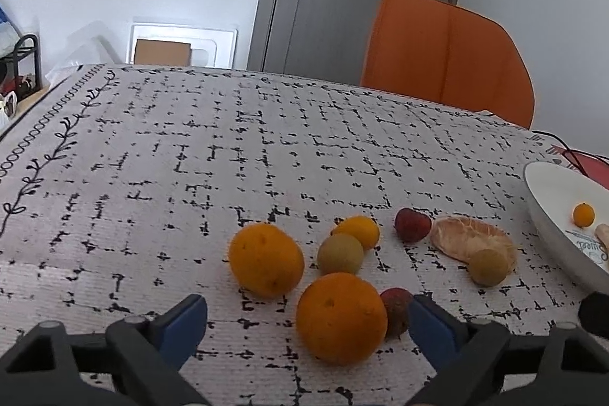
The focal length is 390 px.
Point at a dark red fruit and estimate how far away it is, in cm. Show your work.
Location: (397, 309)
Edge pixels: (395, 287), (401, 334)
Size in the image = sqrt((401 - 395)**2 + (334 - 287)**2) = 47 px
Actual size ~ 2.5 cm
Distance = focal length * actual size / size in the image = 390 * 2.5 / 47 = 20.7 cm
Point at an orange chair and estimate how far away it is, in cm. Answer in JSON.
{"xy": [449, 57], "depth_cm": 81.1}
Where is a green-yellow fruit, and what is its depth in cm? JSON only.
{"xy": [339, 254], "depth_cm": 21.5}
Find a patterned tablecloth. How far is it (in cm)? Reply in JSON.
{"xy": [156, 183], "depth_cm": 25.1}
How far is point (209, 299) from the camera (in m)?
0.192
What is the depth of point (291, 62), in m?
1.675
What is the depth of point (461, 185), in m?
0.352
